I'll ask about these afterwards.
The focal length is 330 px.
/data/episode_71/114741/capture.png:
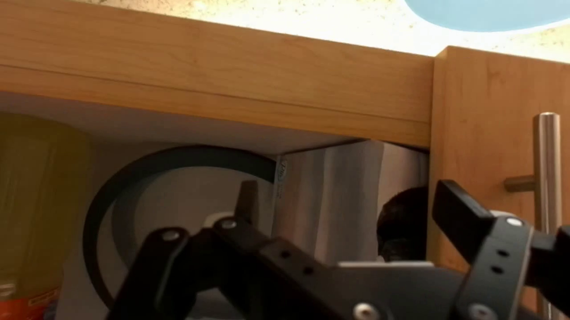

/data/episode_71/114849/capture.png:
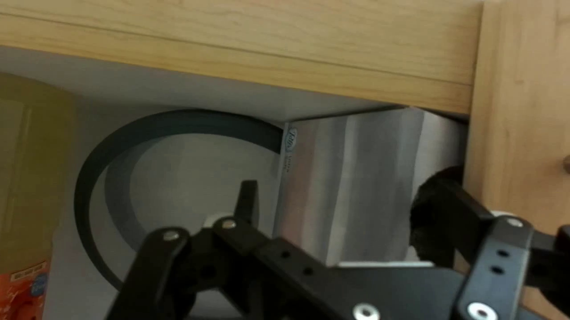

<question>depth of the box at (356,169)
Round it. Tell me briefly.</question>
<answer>About 0.20 metres from the camera.</answer>
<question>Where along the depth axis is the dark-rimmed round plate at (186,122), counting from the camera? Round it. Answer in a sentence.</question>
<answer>That's 0.27 metres.</answer>
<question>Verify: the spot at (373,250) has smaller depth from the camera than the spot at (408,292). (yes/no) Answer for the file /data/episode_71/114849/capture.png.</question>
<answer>No</answer>
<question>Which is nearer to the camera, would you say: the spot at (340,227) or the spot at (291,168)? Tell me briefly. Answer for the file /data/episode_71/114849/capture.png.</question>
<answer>The spot at (340,227).</answer>
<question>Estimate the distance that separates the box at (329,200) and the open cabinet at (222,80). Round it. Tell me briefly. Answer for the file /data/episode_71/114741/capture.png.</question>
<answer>About 0.11 metres apart.</answer>
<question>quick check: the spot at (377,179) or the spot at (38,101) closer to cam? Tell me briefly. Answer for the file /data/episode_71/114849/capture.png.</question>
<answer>the spot at (377,179)</answer>
